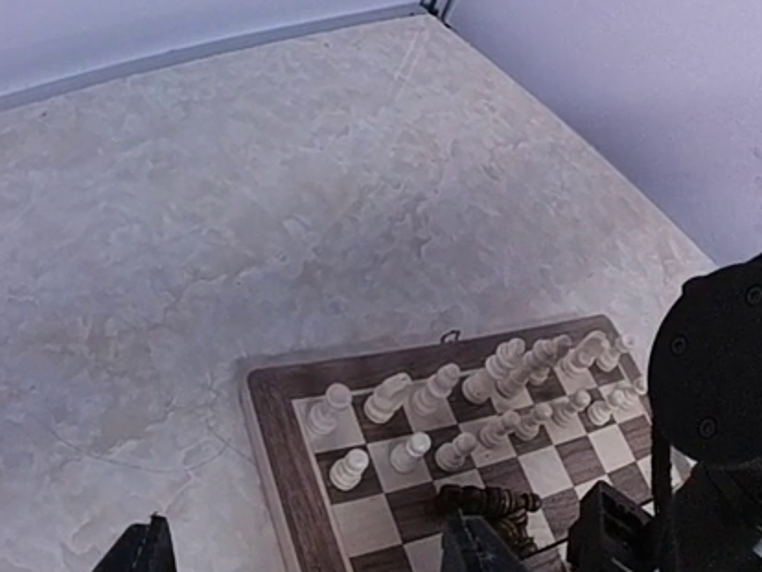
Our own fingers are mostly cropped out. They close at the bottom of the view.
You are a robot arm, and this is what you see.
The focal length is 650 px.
How far ahead along the tool axis is the board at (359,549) from the TCP in millimeters?
Answer: 134
Tell me whether the board is left or right of the end effector.
Answer: right
